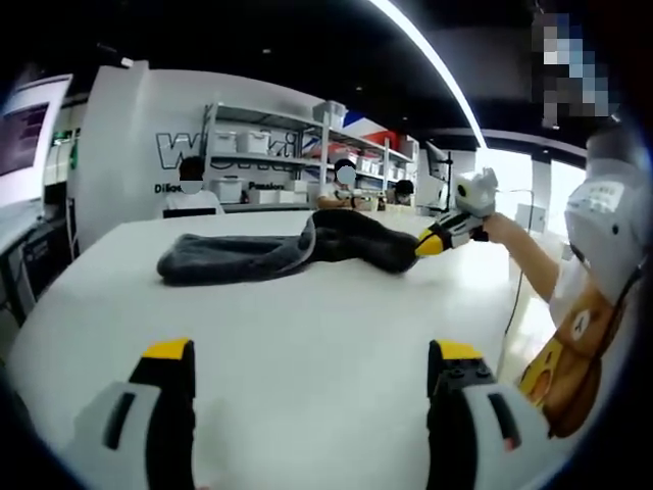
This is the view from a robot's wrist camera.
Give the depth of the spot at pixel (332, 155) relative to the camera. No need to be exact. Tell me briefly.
The spot at pixel (332, 155) sits about 345cm away.
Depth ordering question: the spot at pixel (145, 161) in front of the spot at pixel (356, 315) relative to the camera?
Nope.
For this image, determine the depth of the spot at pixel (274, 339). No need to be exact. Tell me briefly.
Estimated at 20cm.
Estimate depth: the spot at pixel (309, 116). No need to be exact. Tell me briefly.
Roughly 312cm.
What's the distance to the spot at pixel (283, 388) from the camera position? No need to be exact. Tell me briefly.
It's about 14cm away.
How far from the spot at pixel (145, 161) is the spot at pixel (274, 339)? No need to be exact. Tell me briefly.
About 263cm apart.
